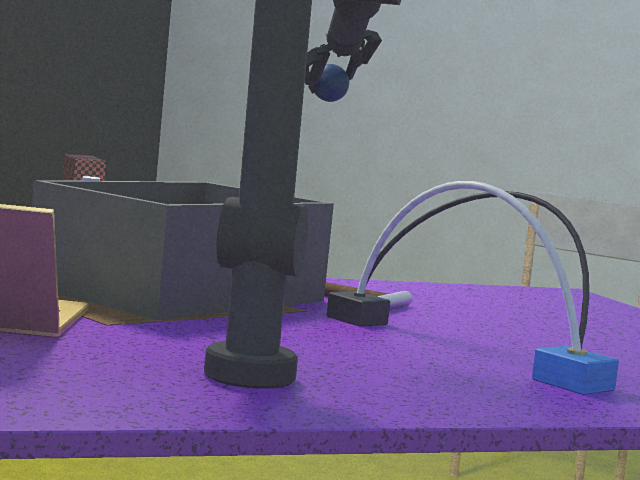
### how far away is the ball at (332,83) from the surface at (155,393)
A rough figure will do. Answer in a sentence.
They're about 0.6 m apart.

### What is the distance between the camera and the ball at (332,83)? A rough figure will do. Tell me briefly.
Somewhere near 1.8 m.

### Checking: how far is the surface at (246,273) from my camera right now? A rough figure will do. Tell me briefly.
Roughly 1.5 m from the viewpoint.

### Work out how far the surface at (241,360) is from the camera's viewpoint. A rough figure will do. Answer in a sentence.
The depth is 1.5 m.

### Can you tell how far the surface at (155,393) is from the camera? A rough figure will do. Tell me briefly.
Approximately 1.4 m.

